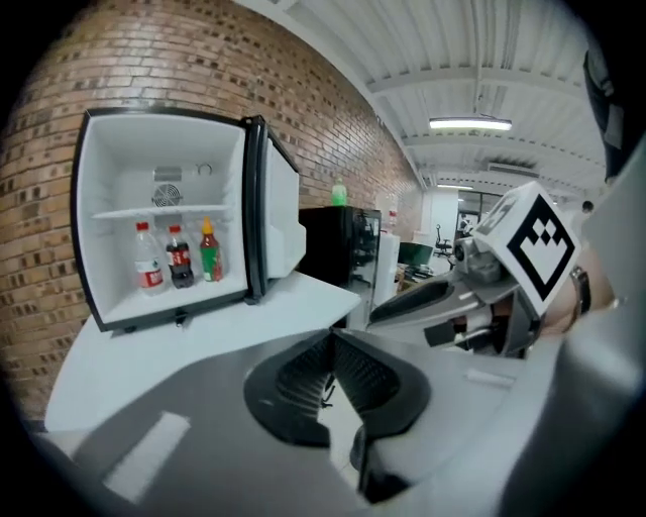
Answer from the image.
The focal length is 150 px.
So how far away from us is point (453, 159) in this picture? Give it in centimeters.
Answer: 279.5
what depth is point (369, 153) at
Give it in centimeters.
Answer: 153.0
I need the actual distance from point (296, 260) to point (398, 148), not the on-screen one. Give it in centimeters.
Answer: 295.4
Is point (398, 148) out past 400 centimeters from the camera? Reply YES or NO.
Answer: NO
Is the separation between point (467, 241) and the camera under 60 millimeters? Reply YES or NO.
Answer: NO
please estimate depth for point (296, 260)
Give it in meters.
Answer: 0.581
